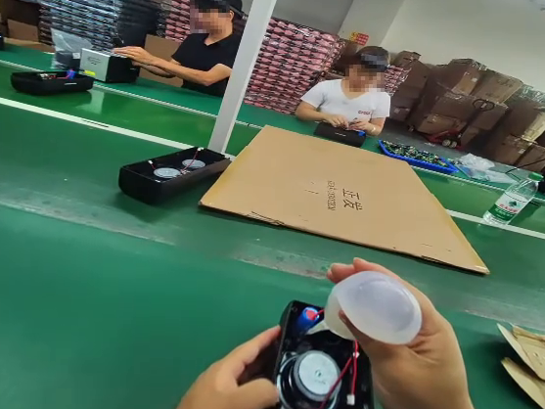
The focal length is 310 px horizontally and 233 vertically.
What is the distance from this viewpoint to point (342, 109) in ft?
4.617

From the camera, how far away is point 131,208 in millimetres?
610

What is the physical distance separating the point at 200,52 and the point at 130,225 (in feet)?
4.236

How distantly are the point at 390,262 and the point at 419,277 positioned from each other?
6.3 centimetres

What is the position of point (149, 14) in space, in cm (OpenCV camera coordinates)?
(-146.9, -289.7, 316.1)

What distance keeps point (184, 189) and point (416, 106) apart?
206.54 inches

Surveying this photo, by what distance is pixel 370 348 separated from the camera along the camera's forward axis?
0.752 feet

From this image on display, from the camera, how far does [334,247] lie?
63.4cm

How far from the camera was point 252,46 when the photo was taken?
61.4 cm

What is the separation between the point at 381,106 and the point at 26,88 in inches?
55.64

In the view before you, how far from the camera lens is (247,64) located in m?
0.645

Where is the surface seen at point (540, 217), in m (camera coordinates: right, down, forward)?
(1.299, 0.087, 1.426)

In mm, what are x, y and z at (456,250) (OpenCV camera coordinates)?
(413, 134, 703)

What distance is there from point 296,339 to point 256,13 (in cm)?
74.9

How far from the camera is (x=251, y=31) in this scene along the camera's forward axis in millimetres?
591

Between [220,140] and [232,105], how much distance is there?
0.433ft

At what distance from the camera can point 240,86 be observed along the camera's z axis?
69.0 centimetres

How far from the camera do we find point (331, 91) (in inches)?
53.62
